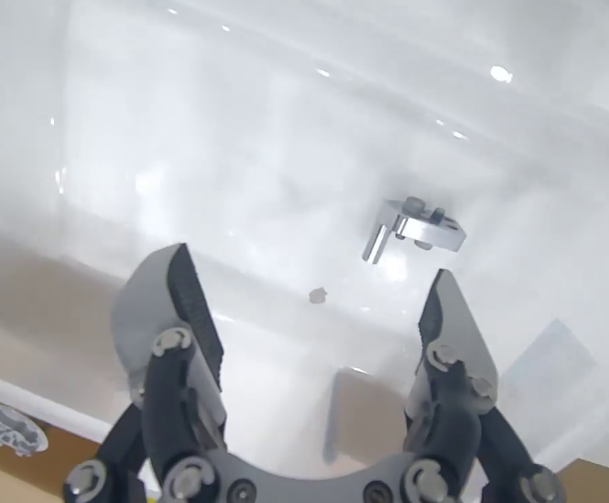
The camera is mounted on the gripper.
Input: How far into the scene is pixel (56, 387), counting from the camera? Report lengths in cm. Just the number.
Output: 15.2
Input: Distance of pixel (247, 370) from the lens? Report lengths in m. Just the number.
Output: 0.208
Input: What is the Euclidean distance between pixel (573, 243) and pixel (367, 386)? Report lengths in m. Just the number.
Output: 0.148
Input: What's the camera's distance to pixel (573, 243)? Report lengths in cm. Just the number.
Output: 17.6
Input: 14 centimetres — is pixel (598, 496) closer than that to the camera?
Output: no
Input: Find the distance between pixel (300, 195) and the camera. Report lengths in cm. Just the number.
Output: 18.1
